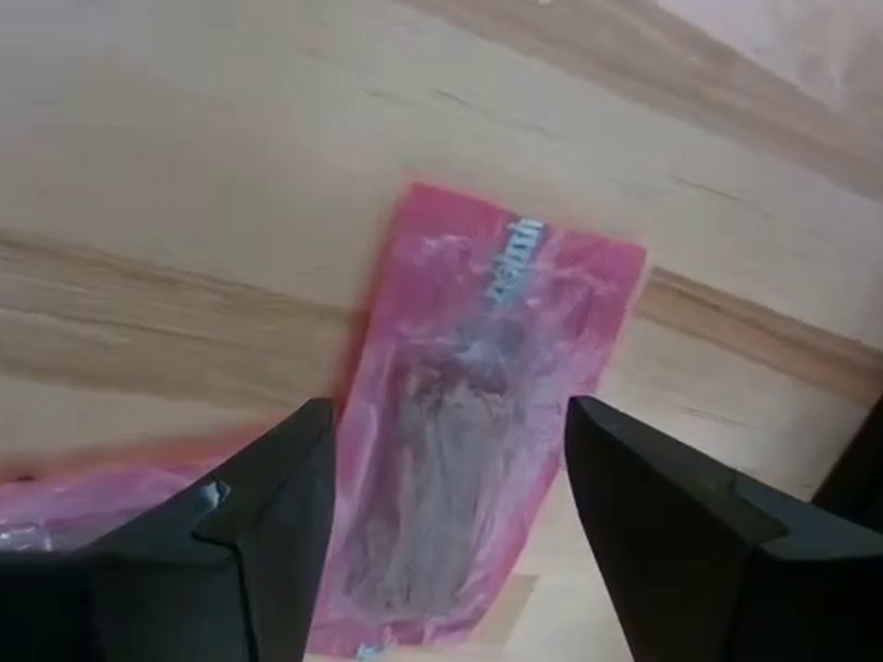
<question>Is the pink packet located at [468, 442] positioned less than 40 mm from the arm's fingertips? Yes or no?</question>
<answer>yes</answer>
